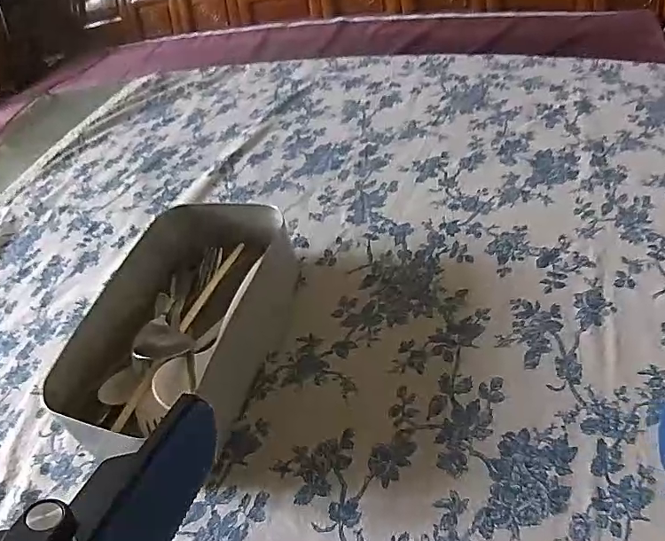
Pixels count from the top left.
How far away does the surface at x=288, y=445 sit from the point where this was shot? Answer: 32.0 centimetres.
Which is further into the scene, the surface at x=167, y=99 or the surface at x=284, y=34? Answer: The surface at x=284, y=34.
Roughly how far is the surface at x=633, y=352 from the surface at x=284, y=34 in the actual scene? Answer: 121.7 centimetres.
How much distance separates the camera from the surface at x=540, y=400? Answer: 30.4 centimetres.
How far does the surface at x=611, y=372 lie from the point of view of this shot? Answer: 30.3 centimetres.
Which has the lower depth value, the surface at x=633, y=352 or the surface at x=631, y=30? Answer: The surface at x=633, y=352.
